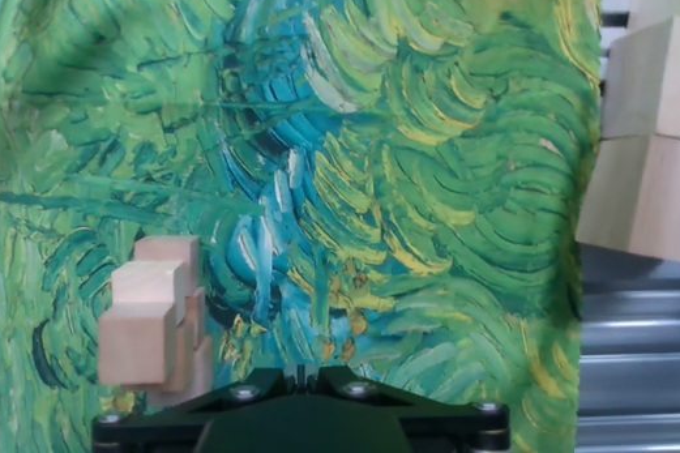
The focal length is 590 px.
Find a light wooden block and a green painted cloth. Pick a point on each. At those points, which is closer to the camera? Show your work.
Light wooden block: at (139, 327), depth ≈ 26.6 cm
Green painted cloth: at (338, 125), depth ≈ 34.7 cm
Compare the depths: 26.6 < 34.7
Answer: light wooden block
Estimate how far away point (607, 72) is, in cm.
35.0
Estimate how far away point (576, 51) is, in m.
0.35
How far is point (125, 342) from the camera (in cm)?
26.6
